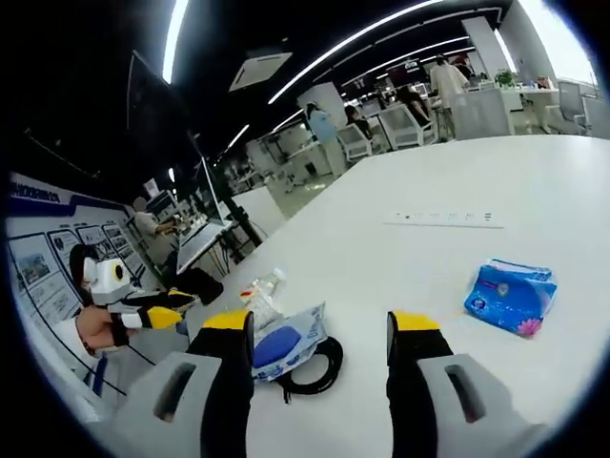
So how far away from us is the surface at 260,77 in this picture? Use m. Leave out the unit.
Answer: 2.797
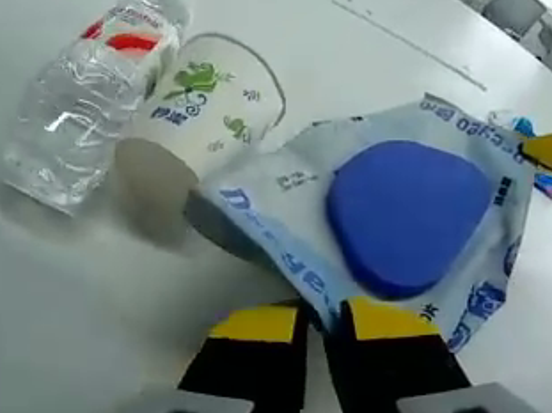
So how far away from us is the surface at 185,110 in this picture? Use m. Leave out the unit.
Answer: 0.162
